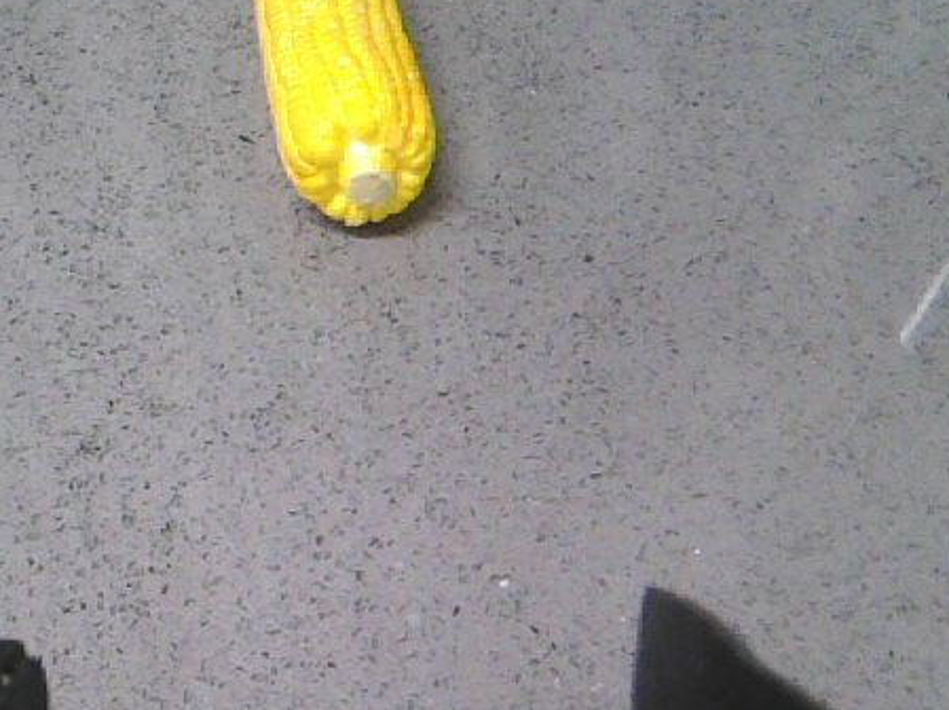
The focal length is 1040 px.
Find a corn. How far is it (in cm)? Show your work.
Position in the image: (349, 108)
Edges: (269, 90), (414, 61)
Size in pixels = sqrt((414 - 269)^2 + (90 - 61)^2) = 148 px
Real size: about 4.7 cm
Depth = focal length * real size / size in pixels = 1040 * 4.7 / 148 = 33.0 cm
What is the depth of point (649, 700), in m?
0.113
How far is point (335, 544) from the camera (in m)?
0.284
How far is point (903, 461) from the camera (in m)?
0.299
